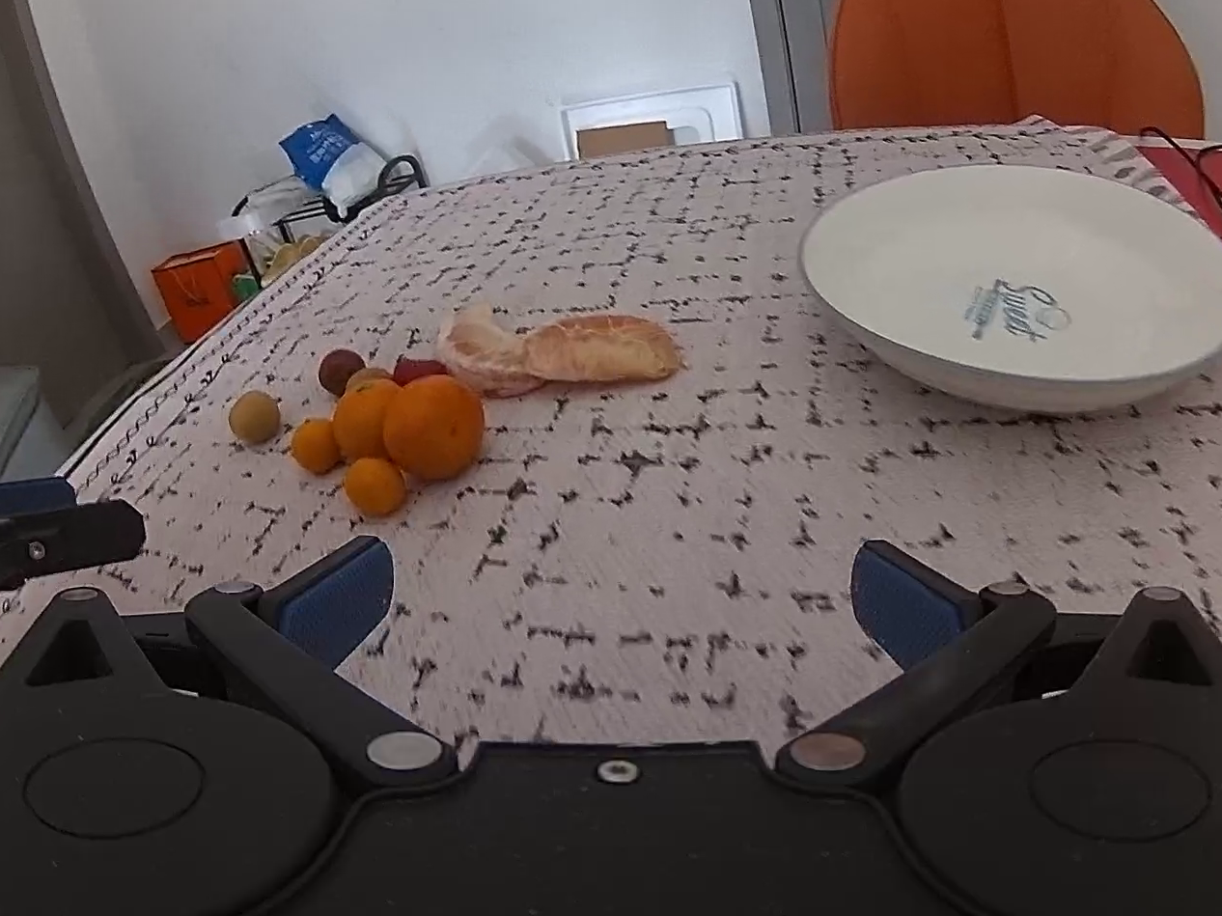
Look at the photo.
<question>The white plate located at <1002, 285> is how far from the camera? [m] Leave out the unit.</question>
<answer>0.313</answer>
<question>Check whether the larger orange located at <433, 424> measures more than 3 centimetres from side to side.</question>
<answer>yes</answer>
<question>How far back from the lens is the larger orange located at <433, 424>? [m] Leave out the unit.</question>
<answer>0.279</answer>
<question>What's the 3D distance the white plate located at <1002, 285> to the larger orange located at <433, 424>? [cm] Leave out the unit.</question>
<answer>26.9</answer>
